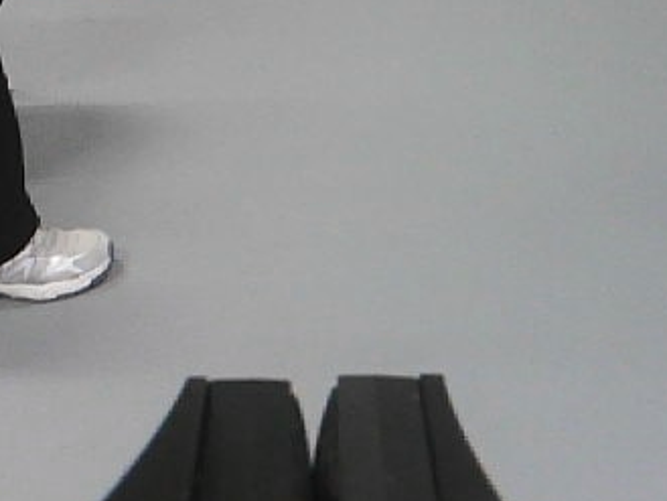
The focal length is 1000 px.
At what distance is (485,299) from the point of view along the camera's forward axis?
140.6 cm

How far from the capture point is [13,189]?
55.70 inches

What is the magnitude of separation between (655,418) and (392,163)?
0.641 metres

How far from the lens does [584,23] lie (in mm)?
2018

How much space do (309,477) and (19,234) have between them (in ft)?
4.550

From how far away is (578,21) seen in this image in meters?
2.028

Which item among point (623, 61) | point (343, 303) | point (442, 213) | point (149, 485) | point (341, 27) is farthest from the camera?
point (341, 27)

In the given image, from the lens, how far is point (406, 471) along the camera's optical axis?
12.1 centimetres

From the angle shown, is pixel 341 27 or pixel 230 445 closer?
pixel 230 445

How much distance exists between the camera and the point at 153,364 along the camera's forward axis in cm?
135.6

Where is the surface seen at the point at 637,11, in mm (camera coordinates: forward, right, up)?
(2041, 621, 490)

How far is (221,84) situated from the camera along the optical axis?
1934mm

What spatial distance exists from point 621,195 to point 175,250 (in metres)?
0.697

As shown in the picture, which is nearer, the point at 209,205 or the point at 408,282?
the point at 408,282

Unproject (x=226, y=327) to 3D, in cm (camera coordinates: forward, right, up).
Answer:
(140.0, -14.9, -10.7)

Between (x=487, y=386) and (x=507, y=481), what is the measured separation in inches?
6.04

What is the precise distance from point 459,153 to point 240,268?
44.7 centimetres

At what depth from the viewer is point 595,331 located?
4.412 feet

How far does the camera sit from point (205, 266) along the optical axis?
1.508m

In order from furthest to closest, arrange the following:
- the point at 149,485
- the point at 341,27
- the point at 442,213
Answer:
the point at 341,27
the point at 442,213
the point at 149,485

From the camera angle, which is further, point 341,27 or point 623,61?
point 341,27

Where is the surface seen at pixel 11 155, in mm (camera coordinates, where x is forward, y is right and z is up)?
(1393, -450, 134)

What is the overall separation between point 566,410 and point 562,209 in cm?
40.7
